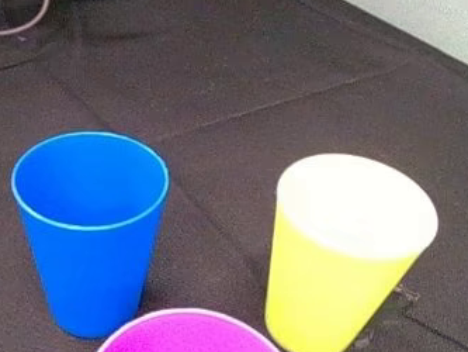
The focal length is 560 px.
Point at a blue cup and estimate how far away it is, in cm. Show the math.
Pixel: (90, 189)
Endpoints: (31, 251), (162, 211)
Span in pixels = √((162 - 31)² + (251 - 211)²) = 137 px
Actual span ≈ 5.8 cm
Distance = focal length · actual span / span in pixels = 560 · 5.8 / 137 = 23.7 cm
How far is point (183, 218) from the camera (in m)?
0.335
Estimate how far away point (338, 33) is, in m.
0.542
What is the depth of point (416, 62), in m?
0.506
